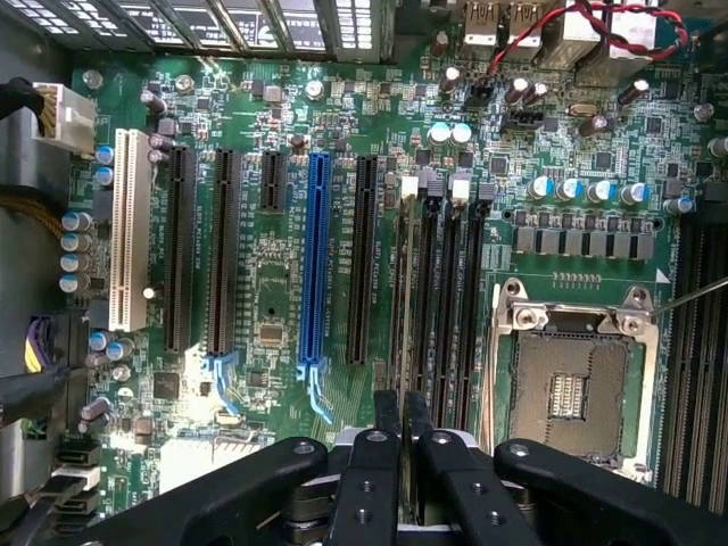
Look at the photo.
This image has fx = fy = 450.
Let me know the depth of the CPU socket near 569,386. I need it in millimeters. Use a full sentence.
Measured from the camera, the CPU socket near 569,386 is 200 mm away.
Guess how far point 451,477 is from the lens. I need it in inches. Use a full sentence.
In this image, the depth of point 451,477 is roughly 3.5 in.
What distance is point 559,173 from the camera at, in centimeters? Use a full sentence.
Point 559,173 appears at a camera distance of 19.6 cm.
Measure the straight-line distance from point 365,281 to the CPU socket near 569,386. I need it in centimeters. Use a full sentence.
The actual distance between point 365,281 and the CPU socket near 569,386 is close to 10.3 cm.
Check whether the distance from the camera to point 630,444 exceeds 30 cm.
No
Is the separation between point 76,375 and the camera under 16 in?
Yes
